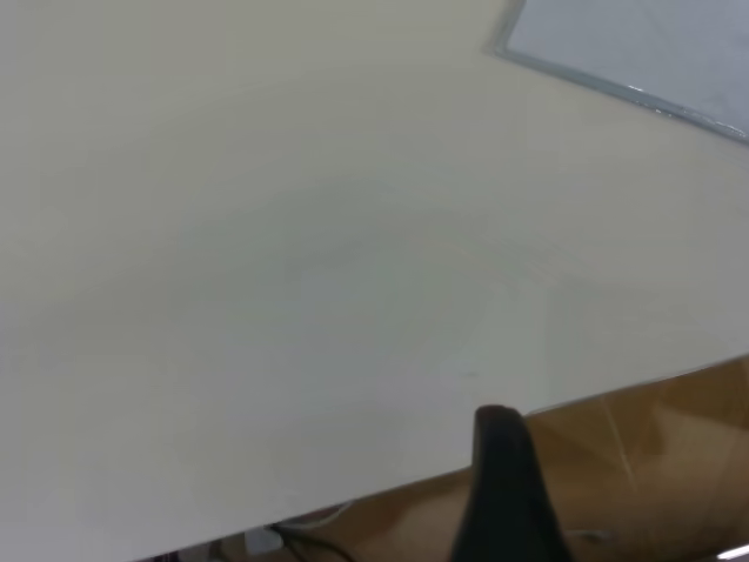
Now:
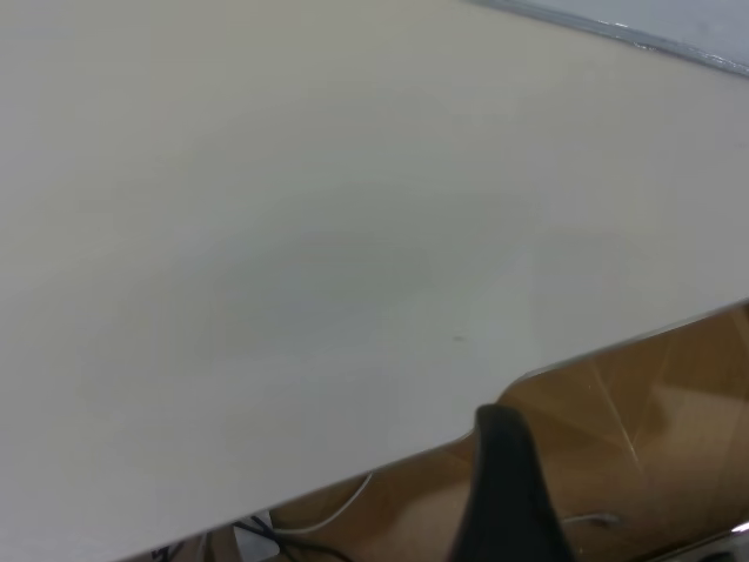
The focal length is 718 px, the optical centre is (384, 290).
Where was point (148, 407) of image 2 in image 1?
[187, 422]
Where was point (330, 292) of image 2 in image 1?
[357, 326]
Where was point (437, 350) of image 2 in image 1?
[452, 387]
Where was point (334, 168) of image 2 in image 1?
[367, 210]
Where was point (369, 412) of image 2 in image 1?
[387, 440]
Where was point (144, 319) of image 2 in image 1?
[186, 340]
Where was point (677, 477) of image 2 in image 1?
[671, 498]
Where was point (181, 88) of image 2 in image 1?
[230, 126]
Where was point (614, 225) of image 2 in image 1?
[622, 280]
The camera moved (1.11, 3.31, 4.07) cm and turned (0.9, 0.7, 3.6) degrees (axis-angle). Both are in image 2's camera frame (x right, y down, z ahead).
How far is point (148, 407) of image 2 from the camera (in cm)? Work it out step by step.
In image 1: (187, 422)
Lens distortion: small
Corrected for the turn = (187, 422) rotated by (-0.9, -0.7, -3.6) degrees = (186, 447)
Shift in y = 447 - 407 = 40 px
Pixels from centre = 447 - 290 = 157 px
Depth = (focal length * move down - pixels from centre * move ahead) / shift = (718 * 3.31 - 157 * 4.07) / 40 = (2376.58 - 638.99) / 40 = 1737.59 / 40 = 43.4 cm
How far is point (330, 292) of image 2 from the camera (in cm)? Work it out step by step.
In image 1: (357, 326)
Lens distortion: small
Corrected for the turn = (357, 326) rotated by (-0.9, -0.7, -3.6) degrees = (351, 339)
Shift in y = 339 - 292 = 47 px
Pixels from centre = 339 - 290 = 49 px
Depth = (focal length * move down - pixels from centre * move ahead) / shift = (718 * 3.31 - 49 * 4.07) / 47 = (2376.58 - 199.43) / 47 = 2177.15 / 47 = 46.3 cm
